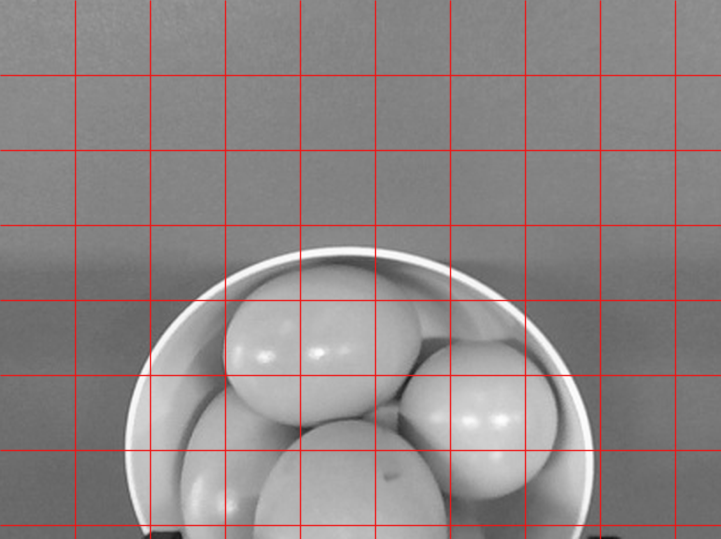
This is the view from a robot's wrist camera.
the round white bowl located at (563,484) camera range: 185 millimetres
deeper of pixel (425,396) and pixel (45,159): pixel (45,159)
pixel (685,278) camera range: 195 millimetres
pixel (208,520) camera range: 175 millimetres
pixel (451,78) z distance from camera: 193 millimetres
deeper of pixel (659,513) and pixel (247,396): pixel (659,513)
